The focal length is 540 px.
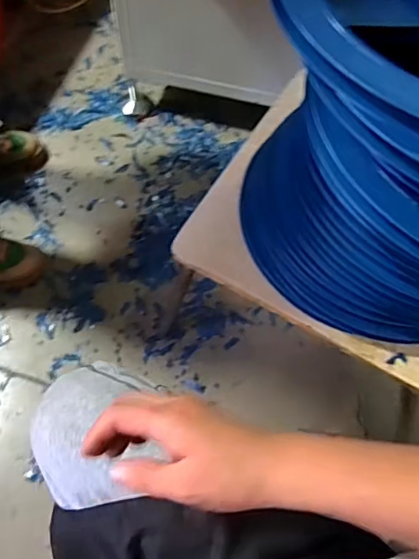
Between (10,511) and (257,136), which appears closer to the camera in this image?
(257,136)

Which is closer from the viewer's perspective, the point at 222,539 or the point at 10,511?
the point at 222,539

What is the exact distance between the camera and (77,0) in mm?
1358

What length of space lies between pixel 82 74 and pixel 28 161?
0.285m

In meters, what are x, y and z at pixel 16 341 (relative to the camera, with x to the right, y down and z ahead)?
(-0.372, 0.118, 1.028)

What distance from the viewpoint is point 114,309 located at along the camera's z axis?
1053 millimetres

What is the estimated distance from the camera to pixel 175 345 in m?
1.034

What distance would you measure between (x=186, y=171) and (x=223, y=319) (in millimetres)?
355

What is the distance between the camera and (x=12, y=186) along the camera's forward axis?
1200 mm

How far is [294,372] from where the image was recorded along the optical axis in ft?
3.316

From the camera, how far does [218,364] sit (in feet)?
3.342

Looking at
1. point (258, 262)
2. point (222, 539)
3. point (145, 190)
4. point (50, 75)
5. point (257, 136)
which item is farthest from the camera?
point (50, 75)

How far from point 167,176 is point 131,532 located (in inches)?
31.99

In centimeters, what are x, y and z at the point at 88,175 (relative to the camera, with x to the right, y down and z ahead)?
(-27.3, -23.5, 117.4)

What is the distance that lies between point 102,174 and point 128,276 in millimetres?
262

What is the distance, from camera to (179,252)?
65.6cm

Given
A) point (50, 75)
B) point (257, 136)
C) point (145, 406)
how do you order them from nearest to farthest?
point (145, 406)
point (257, 136)
point (50, 75)

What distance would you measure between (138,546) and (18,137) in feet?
2.996

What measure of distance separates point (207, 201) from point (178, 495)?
1.340ft

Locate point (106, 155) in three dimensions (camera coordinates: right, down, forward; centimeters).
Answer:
(-23.7, -28.4, 119.6)

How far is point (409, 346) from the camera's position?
2.069 feet

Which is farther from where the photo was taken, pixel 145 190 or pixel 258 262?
pixel 145 190

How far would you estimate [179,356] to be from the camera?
3.361 ft
